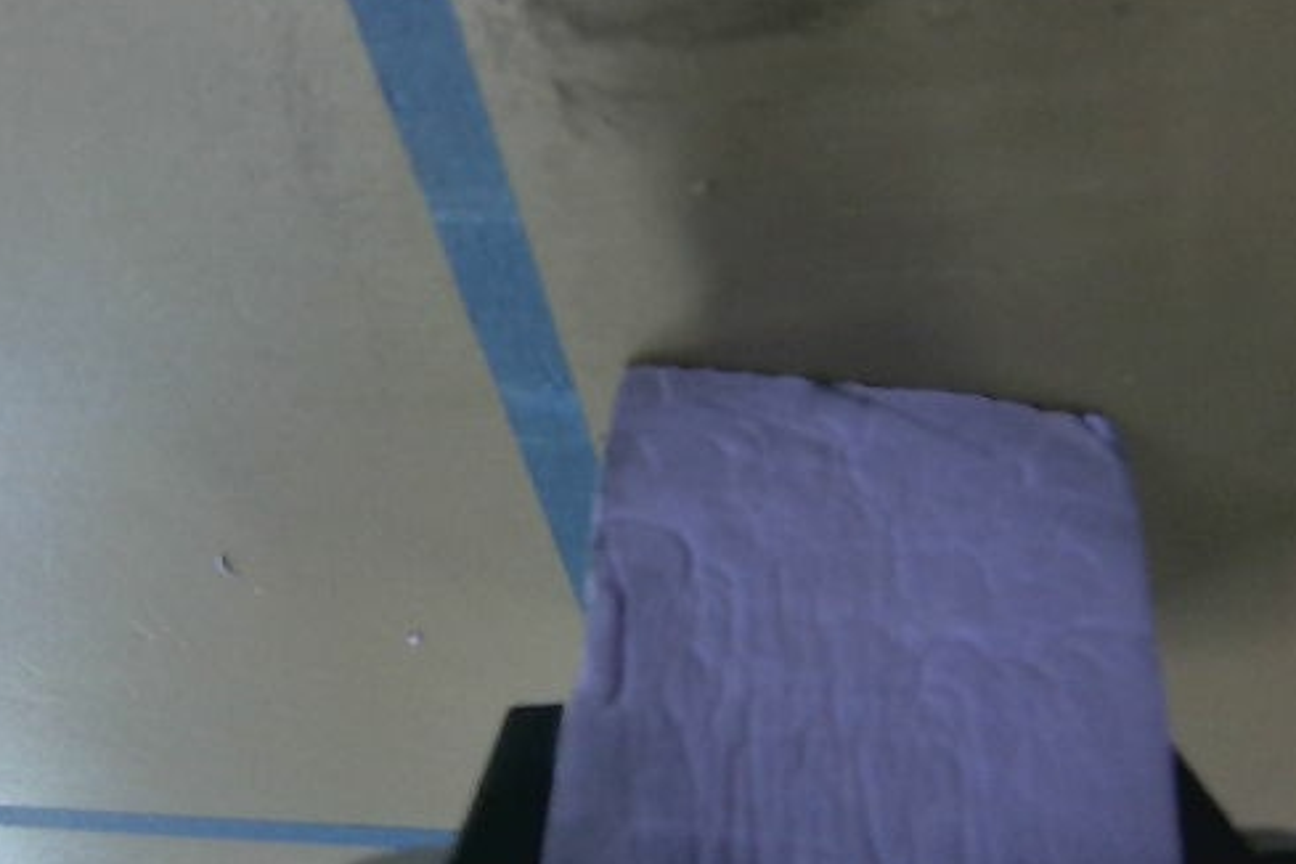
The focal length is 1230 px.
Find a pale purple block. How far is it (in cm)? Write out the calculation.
Pixel: (865, 714)
Edge pixels: (587, 653), (1154, 653)
Size in the image = 1154 - 587 = 567 px
Physical size ≈ 5.5 cm
Distance from the camera = focal length * physical size / size in the image = 1230 * 5.5 / 567 = 11.9 cm
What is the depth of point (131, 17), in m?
0.12
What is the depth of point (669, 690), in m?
0.12
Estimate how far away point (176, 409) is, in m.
0.16
